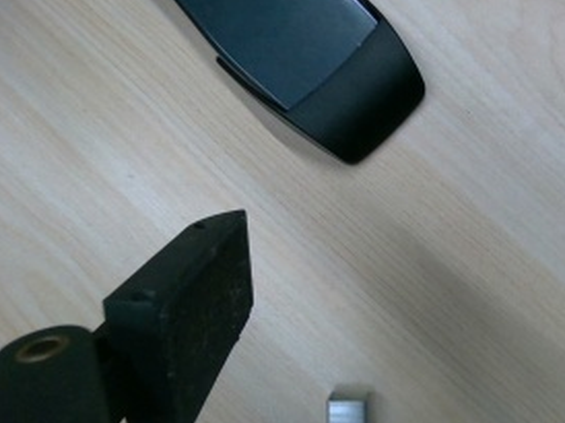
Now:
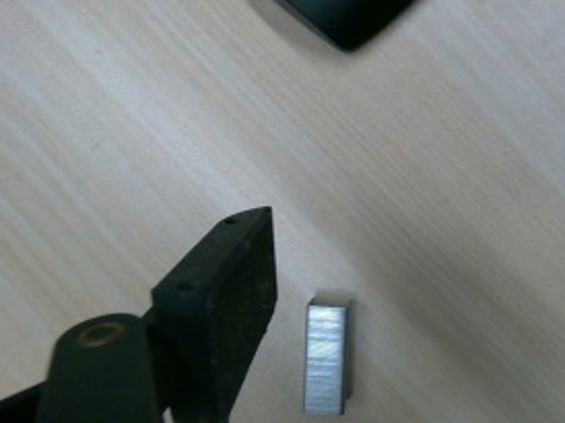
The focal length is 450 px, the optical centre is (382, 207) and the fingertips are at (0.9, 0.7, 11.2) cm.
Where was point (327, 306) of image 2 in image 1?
[346, 401]
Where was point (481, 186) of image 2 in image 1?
[482, 275]
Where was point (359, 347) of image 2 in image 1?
out of view
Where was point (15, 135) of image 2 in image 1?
[54, 254]
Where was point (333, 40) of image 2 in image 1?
[338, 156]
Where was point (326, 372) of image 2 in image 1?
out of view
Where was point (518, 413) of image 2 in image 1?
out of view
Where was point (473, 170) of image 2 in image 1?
[473, 261]
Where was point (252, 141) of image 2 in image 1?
[269, 247]
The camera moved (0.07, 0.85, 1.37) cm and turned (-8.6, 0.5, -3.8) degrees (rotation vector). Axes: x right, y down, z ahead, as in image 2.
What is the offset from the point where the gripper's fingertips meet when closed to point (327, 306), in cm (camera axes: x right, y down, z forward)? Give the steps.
Same point in image 1: (346, 401)
Lens distortion: small
With the camera's turn undone = (346, 401) rotated by (8.6, -0.5, 3.8) degrees = (334, 323)
Parallax in y = 323 - 306 = 17 px
Pixels from centre = 323 - 207 = 116 px
Depth = (focal length * move down - pixels from centre * move ahead) / parallax = (450 * 0.85 - 116 * 1.37) / 17 = (382.5 - 158.92) / 17 = 223.58 / 17 = 13.2 cm
Right of the camera = (x - centre x) * depth / focal length = (327 - 382) * 13.2 / 450 = -1.6 cm
Down from the camera = (y - centre y) * depth / focal length = (306 - 207) * 13.2 / 450 = 2.9 cm
From the fingertips = (right, down, depth) - fingertips = (-1.6, 2.9, 13.2) - (0.9, 0.7, 11.2) = (-2.5, 2.2, 2.0) cm
If I closed now, would that point be between the fingertips? no
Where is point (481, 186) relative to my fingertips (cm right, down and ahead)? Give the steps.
Same point in image 1: (482, 275)
Lens distortion: small
With the camera's turn undone = (482, 275) rotated by (8.6, -0.5, 3.8) degrees = (474, 213)
Parallax in y = 213 - 186 = 27 px
Pixels from centre = 213 - 207 = 6 px
Depth = (focal length * move down - pixels from centre * move ahead) / parallax = (450 * 0.85 - 6 * 1.37) / 27 = (382.5 - 8.22) / 27 = 374.28 / 27 = 13.9 cm
Right of the camera = (x - centre x) * depth / focal length = (481 - 382) * 13.9 / 450 = 3.1 cm
Down from the camera = (y - centre y) * depth / focal length = (186 - 207) * 13.9 / 450 = -0.6 cm
From the fingertips = (right, down, depth) - fingertips = (3.1, -0.6, 13.9) - (0.9, 0.7, 11.2) = (2.2, -1.3, 2.7) cm
If I closed now, would that point be between the fingertips? no
